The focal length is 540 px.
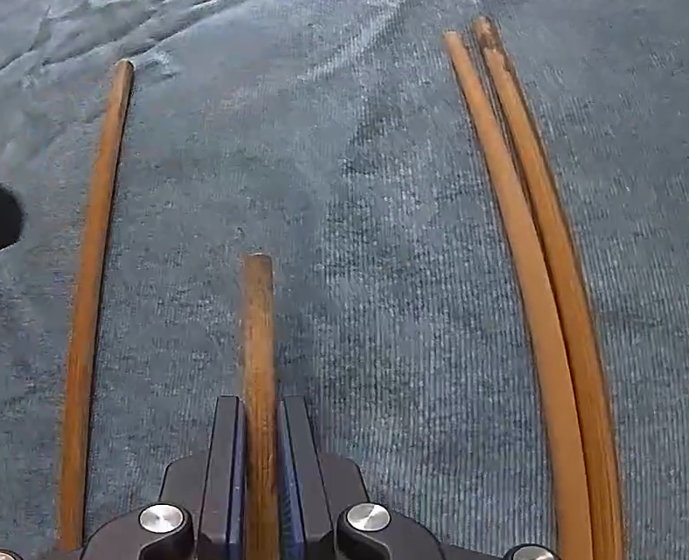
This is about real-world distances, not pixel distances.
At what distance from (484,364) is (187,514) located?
7.5 cm

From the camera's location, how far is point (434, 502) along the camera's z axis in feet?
0.365

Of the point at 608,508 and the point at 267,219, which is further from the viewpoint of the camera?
the point at 267,219

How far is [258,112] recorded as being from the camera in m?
0.172

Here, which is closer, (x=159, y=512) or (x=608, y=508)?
(x=159, y=512)

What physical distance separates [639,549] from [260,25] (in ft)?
0.682

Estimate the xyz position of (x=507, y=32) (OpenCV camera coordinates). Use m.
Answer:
(0.056, -0.079, 0.157)

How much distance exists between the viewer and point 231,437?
0.100 metres

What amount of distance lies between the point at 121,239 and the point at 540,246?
0.422ft

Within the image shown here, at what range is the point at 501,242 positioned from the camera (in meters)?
0.132

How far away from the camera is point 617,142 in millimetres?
132

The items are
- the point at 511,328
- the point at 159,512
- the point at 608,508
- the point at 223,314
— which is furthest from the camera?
the point at 223,314

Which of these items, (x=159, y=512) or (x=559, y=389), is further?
(x=559, y=389)

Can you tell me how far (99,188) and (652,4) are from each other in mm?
209

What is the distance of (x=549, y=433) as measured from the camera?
10.9 cm

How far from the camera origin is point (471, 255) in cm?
13.3

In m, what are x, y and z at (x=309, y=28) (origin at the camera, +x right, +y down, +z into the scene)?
(-0.010, -0.092, 0.182)

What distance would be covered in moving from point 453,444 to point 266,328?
0.180 feet

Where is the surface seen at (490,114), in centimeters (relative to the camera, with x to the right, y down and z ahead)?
(4.2, -4.6, 14.3)

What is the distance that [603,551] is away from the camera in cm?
9.2

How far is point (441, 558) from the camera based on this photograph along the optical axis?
70 millimetres

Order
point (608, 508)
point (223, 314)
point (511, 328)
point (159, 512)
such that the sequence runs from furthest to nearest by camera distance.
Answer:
point (223, 314), point (511, 328), point (608, 508), point (159, 512)

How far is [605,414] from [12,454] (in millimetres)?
172
